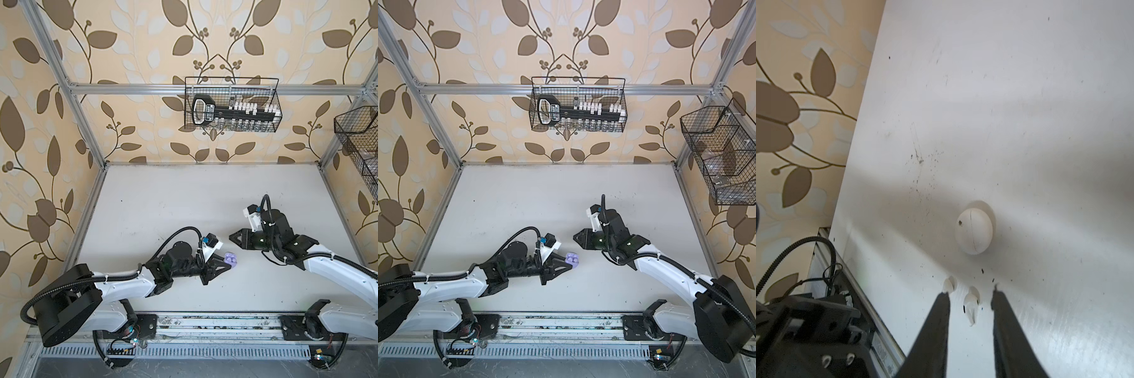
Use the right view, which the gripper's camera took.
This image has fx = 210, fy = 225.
The camera is separated from the shut white round case at (974, 231) by 0.236m.
In reality, the shut white round case at (974, 231) is 0.046m wide.
The camera is separated from the white earbud at (971, 306) by 0.240m.
The distance separating the shut white round case at (974, 231) and the white earbud at (971, 306) is roughly 0.080m.
